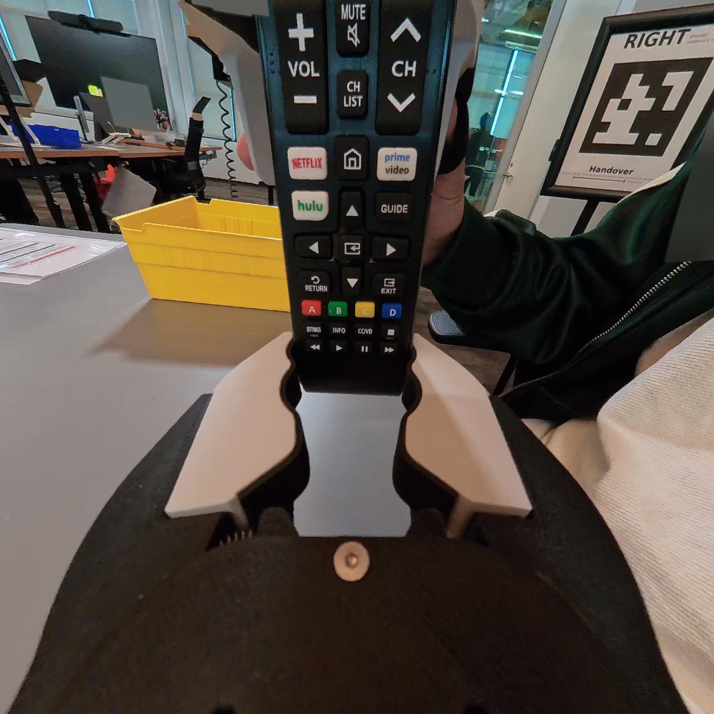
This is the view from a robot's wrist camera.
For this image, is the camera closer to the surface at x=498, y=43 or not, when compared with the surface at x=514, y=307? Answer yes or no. no
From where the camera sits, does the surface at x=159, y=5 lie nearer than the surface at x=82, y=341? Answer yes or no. no
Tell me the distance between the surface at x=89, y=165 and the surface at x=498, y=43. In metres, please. 5.50 metres
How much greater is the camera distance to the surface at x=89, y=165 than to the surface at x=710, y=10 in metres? 1.61 metres
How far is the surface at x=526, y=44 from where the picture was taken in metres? 4.08 metres
